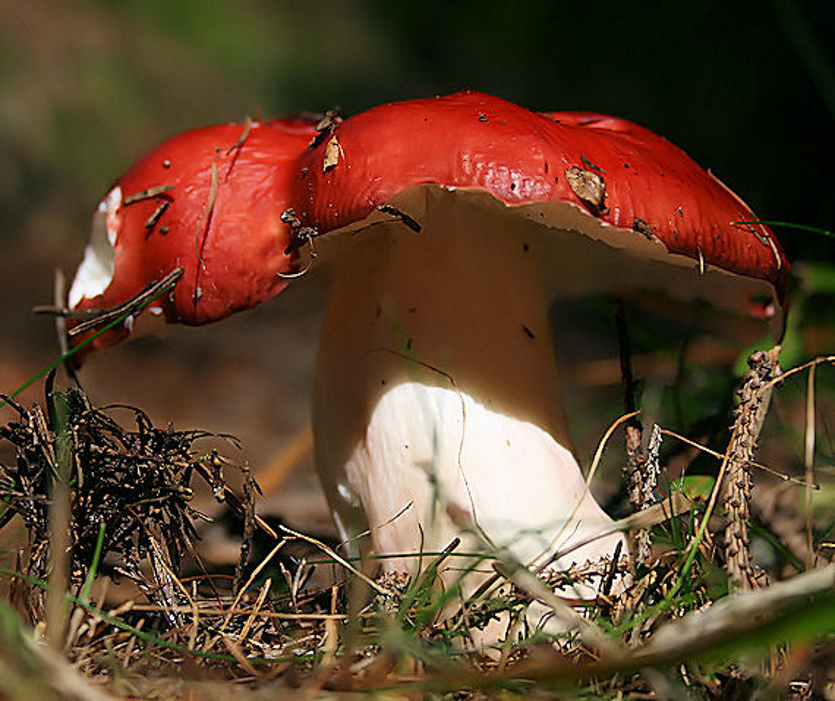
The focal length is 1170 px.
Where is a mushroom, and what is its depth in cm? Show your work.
Location: (441, 292)
Edges: (95, 245), (775, 333)
Apparent span = √((775 − 95)² + (333 − 245)²) = 686 px
True span ≈ 9.4 cm
Distance from the camera = focal length × true span ÷ apparent span = 1170 × 9.4 ÷ 686 = 16.0 cm
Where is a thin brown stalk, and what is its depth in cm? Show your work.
Location: (743, 458)
Edges: (731, 581), (761, 352)
Apparent span = √((761 − 731)² + (581 − 352)²) = 231 px
True span ≈ 2.9 cm
Distance from the camera = focal length × true span ÷ apparent span = 1170 × 2.9 ÷ 231 = 14.7 cm
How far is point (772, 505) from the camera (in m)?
0.18
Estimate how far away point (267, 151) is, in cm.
16.2
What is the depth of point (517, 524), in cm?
15.6
